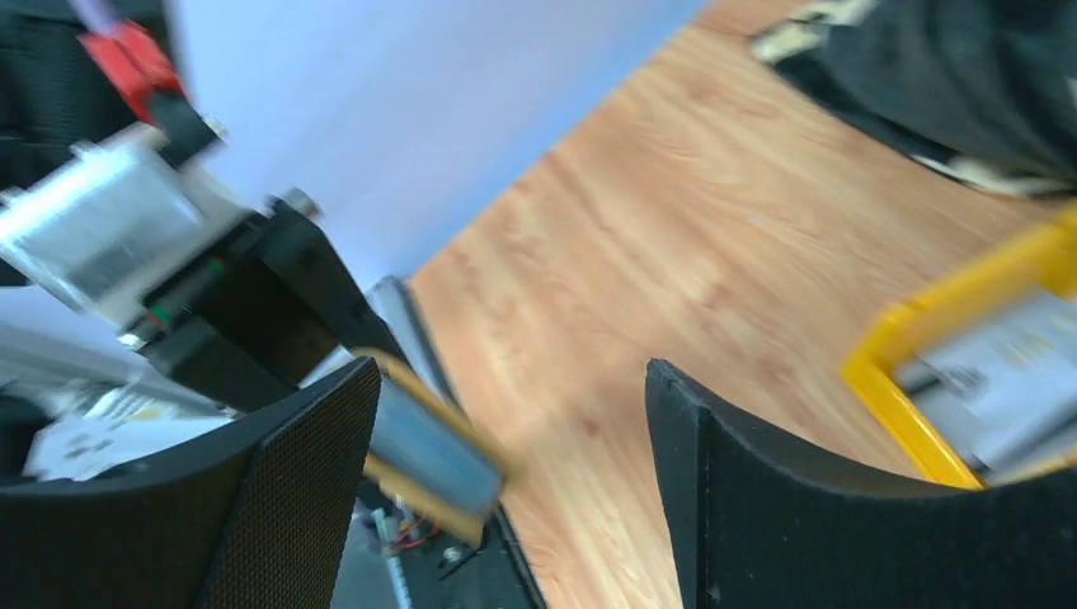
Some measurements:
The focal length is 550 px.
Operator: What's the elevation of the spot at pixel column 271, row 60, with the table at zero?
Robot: 11.6 inches
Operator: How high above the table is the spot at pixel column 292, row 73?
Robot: 10.8 inches
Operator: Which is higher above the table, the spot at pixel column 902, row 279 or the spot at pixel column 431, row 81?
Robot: the spot at pixel column 431, row 81
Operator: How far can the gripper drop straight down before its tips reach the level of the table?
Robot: 13.5 inches
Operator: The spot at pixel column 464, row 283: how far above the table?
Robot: 0.0 inches
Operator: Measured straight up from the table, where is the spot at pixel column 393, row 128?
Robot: 6.1 inches
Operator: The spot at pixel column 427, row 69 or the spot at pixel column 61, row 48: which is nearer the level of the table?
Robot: the spot at pixel column 427, row 69
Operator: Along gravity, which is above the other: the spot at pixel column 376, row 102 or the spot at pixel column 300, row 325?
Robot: the spot at pixel column 300, row 325
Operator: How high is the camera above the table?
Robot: 18.0 inches
